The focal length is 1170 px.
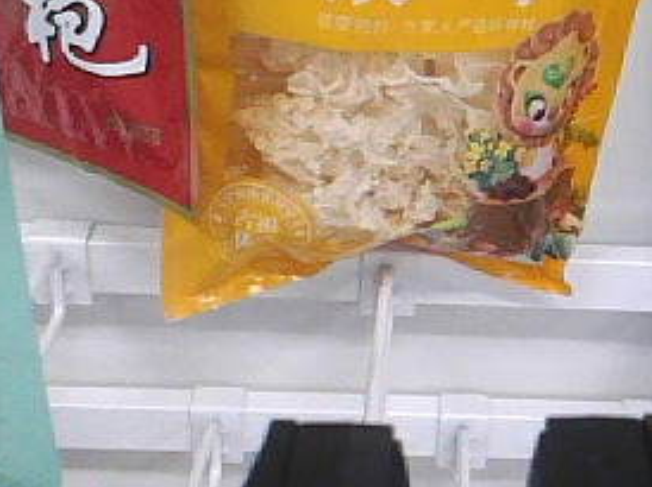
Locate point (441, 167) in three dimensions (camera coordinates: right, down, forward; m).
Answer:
(0.045, -0.030, 0.456)

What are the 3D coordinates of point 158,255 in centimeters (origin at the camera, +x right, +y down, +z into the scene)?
(-7.5, 0.5, 54.1)

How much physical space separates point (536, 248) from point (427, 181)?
0.236 feet

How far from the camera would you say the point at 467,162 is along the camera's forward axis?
0.46 metres

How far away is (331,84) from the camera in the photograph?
1.417 feet

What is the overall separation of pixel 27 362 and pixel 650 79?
0.33 meters

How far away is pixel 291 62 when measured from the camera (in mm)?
428

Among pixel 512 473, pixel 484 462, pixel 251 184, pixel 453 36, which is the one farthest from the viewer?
pixel 512 473

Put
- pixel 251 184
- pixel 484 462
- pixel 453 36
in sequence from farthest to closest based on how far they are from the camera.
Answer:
pixel 484 462
pixel 251 184
pixel 453 36

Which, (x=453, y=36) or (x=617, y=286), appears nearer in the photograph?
(x=453, y=36)

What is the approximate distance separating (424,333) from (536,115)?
0.17 metres

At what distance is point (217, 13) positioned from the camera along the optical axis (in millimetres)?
420

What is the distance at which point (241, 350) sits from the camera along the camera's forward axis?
1.969 ft

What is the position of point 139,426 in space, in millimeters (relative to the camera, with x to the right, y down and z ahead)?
(-91, 90, 600)

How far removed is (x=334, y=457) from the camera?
107 millimetres

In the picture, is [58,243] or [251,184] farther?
[58,243]

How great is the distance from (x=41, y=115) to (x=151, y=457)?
0.24 m

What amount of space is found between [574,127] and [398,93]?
0.284 feet

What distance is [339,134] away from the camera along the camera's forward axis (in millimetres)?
443

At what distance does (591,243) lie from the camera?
21.40 inches

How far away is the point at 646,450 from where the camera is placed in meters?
0.11
